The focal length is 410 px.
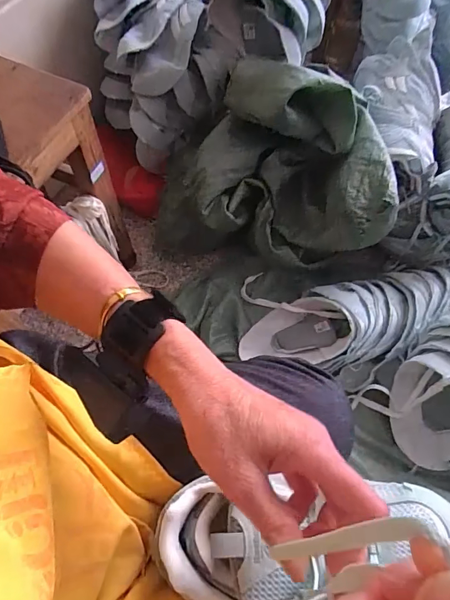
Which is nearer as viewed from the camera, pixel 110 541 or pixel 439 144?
pixel 110 541

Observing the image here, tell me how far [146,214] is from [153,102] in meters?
0.241

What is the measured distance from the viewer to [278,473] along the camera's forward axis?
0.737 ft

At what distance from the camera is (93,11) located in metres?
0.821

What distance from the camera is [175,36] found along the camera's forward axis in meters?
0.791

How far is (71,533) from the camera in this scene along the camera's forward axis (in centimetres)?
29.6

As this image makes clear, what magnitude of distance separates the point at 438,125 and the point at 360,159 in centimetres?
27.2

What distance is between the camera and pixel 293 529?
0.733 ft

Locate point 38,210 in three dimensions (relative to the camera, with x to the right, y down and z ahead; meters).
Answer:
(-0.126, -0.060, 0.280)

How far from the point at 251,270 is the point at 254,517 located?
69.0 centimetres

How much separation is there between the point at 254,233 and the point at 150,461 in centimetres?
59.7

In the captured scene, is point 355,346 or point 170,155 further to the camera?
point 170,155

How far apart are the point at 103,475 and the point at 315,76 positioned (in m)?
0.661

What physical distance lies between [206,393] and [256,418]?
3.1 centimetres

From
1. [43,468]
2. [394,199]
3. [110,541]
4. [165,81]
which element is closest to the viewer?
[43,468]

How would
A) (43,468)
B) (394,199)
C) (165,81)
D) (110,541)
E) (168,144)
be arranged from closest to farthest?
1. (43,468)
2. (110,541)
3. (394,199)
4. (165,81)
5. (168,144)

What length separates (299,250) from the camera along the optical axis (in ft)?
2.701

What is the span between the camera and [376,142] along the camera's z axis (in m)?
0.725

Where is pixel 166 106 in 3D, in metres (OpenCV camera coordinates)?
(-0.118, -0.391, 0.831)

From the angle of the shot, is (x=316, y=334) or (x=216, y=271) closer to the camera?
(x=316, y=334)

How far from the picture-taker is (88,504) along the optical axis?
1.028ft

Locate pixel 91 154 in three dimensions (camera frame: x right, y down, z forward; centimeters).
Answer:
(-19.8, -21.7, 61.8)

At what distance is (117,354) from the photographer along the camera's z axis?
0.876 feet
